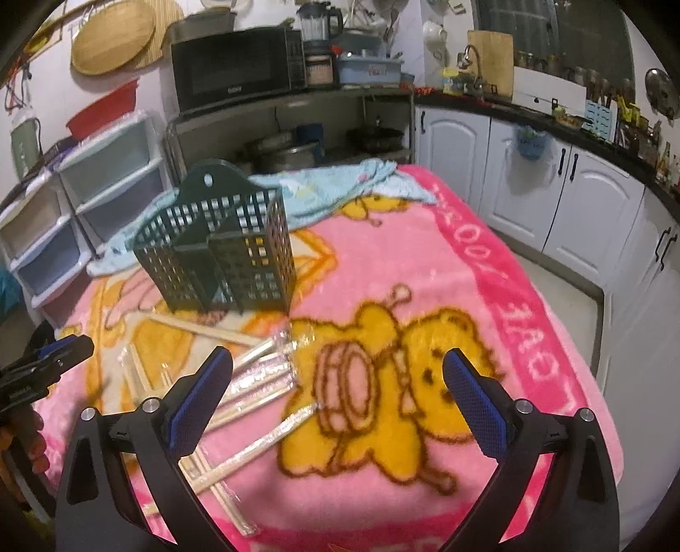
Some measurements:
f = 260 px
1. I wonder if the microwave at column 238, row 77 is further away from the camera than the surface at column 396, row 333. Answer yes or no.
Yes.
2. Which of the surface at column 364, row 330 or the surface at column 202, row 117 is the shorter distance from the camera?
The surface at column 364, row 330.
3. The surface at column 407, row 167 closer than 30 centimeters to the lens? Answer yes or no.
No.
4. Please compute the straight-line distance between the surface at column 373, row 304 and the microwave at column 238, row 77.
Approximately 81 centimeters.
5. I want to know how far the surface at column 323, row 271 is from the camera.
Approximately 34 centimeters.
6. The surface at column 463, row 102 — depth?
Approximately 93 centimeters.
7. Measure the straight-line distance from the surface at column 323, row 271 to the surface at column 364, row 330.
Approximately 11 centimeters.
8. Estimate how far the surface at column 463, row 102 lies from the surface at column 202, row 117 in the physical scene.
Approximately 112 centimeters.
